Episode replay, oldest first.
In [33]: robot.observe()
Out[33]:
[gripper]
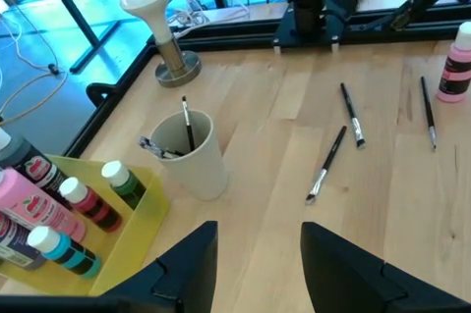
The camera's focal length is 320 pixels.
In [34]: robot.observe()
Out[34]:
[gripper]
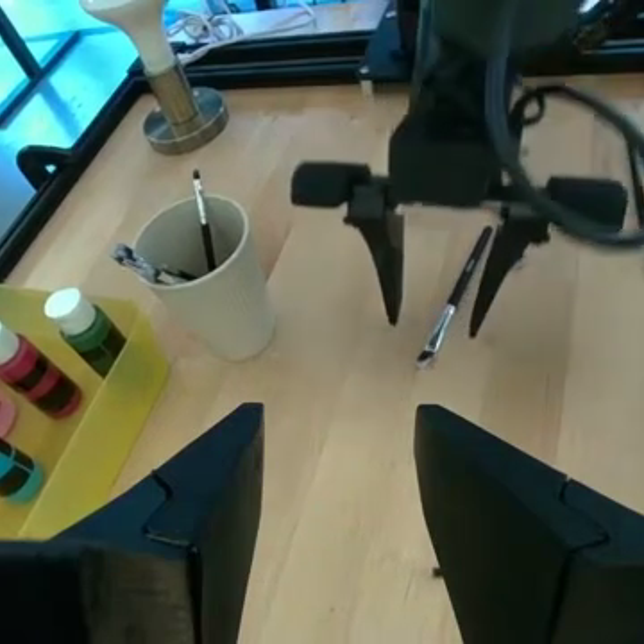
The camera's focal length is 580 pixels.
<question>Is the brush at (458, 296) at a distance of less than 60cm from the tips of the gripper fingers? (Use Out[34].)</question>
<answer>Yep.</answer>
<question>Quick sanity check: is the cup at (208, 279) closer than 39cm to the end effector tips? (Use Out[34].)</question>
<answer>Yep.</answer>
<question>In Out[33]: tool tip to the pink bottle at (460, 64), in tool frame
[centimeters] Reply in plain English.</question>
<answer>The fingertips need to go 27.2cm right, 5.7cm up and 31.5cm forward.</answer>
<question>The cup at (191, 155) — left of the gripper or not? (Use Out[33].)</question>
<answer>Yep.</answer>
